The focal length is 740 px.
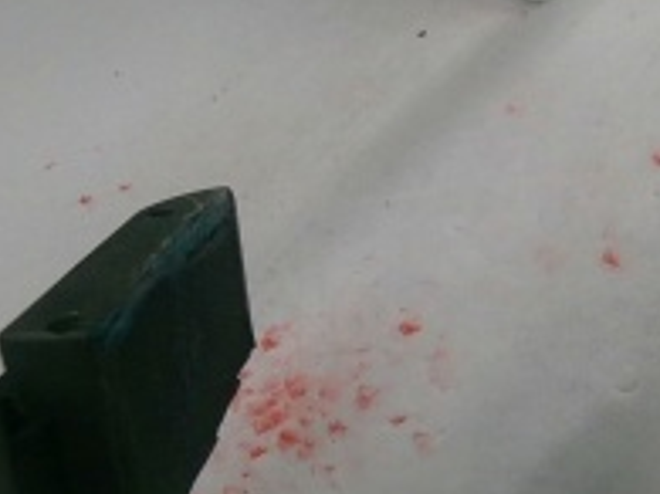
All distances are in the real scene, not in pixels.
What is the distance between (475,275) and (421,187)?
0.030 m

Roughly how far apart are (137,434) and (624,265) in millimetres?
105

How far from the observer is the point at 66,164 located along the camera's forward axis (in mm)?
233

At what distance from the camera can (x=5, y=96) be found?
26.6cm

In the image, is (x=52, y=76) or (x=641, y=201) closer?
(x=641, y=201)

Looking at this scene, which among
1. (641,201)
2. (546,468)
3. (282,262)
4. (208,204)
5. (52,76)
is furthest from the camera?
(52,76)

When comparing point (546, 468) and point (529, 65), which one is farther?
point (529, 65)

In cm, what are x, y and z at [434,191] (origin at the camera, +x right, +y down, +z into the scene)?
(2.6, -1.3, 17.6)

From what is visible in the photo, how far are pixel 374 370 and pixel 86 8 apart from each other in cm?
19.2

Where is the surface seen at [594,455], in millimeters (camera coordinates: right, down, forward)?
(48, 38, 126)

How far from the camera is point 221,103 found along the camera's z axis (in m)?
0.225

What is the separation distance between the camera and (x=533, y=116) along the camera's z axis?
0.584ft

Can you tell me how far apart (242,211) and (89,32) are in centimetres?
11.5

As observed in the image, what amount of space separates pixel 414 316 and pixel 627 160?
0.199 ft

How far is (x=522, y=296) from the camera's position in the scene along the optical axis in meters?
0.150

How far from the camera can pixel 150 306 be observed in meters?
0.084

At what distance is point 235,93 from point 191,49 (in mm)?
31

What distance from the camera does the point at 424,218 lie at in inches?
6.78

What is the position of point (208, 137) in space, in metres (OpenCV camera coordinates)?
(-0.033, -0.031, 0.218)

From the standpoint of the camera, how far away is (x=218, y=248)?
10.2 centimetres

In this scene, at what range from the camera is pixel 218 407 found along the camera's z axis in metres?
0.102

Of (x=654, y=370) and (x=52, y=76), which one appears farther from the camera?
(x=52, y=76)

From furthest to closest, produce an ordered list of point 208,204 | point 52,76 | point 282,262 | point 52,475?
point 52,76 → point 282,262 → point 208,204 → point 52,475
